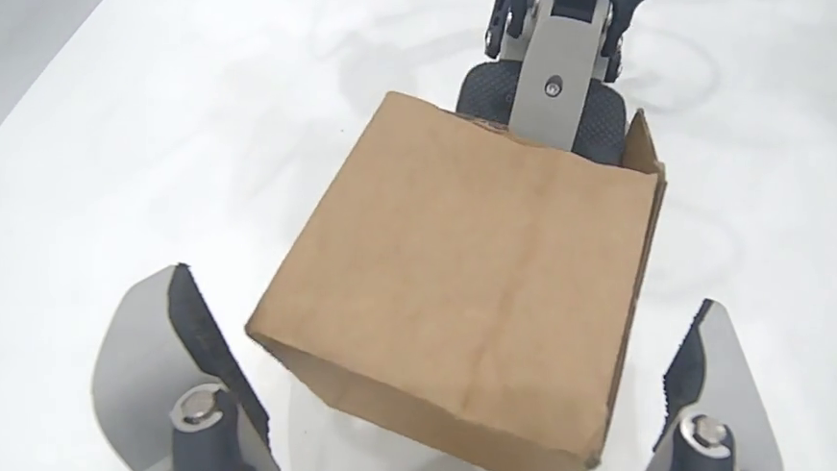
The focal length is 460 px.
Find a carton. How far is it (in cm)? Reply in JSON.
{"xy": [486, 248], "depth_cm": 10.5}
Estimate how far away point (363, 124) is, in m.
0.234
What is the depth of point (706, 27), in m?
0.281
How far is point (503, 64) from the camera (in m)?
0.158
